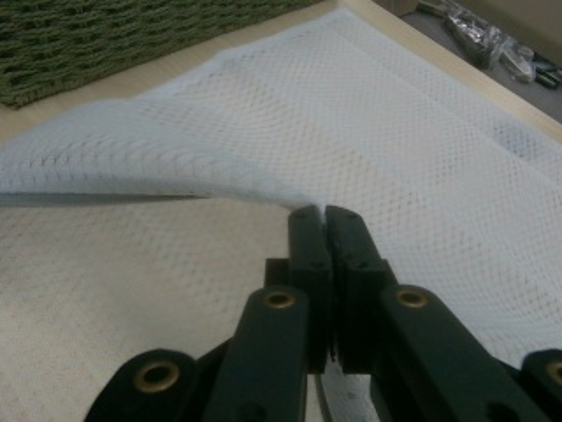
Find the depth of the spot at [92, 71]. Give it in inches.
About 10.5 in.
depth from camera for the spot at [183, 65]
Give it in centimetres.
30.8 cm.
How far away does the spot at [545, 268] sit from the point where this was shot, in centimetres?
26.7 cm or so.
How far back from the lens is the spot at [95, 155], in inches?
6.0 in or so.
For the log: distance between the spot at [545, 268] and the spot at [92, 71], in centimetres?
Looks like 34.9 cm.
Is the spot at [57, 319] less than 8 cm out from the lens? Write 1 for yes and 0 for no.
0
